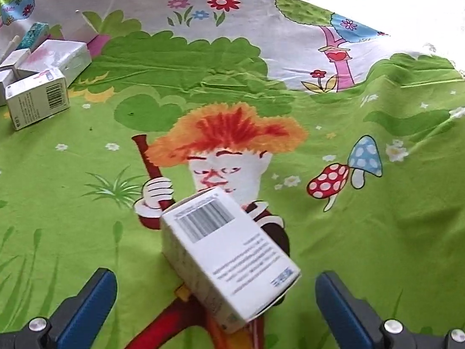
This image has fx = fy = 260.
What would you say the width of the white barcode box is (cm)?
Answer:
Close to 6.8 cm.
